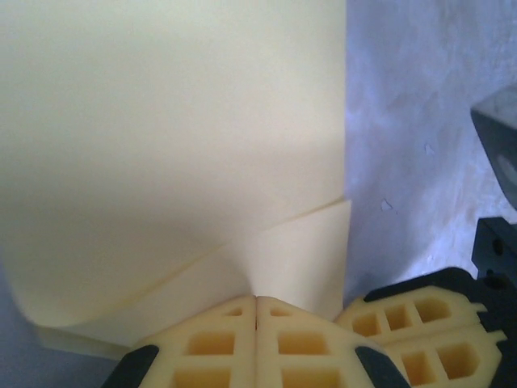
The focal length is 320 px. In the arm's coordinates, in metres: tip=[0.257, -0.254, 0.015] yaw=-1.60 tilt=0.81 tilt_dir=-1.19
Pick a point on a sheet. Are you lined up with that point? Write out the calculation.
Sheet: at (161, 145)
Spot straight below the gripper: (250, 309)
Offset right in the picture ≈ -0.026 m
Offset up in the picture ≈ 0.049 m
Picture right, in the arm's axes = (cos(yaw), sin(yaw)) = (cos(-1.60), sin(-1.60)) = (-0.029, -1.000)
Picture up, in the arm's axes = (-sin(yaw), cos(yaw)) = (1.000, -0.029)
Move = offset right × picture right + offset up × picture up = -0.026 × (-0.029, -1.000) + 0.049 × (1.000, -0.029) = (0.050, 0.025) m
Target = tip + move = (0.257, -0.254) + (0.050, 0.025) = (0.307, -0.229) m
Distance to move = √(0.050² + 0.025²) = 0.056 m
Lined up (within 0.02 m)? 0.056 ≥ 0.02, so no
